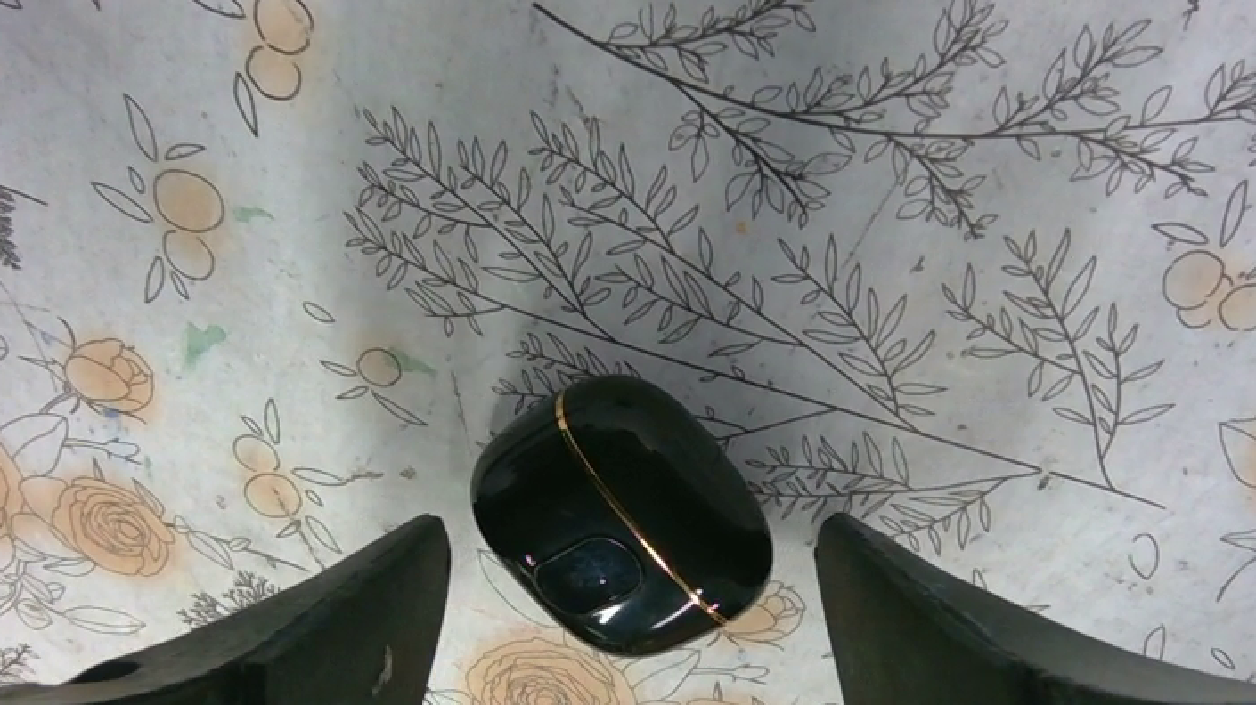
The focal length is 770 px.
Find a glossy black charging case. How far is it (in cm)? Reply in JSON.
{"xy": [620, 520], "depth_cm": 12.6}
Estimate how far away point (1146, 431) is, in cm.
13.5
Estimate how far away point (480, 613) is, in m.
0.172
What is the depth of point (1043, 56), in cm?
11.1
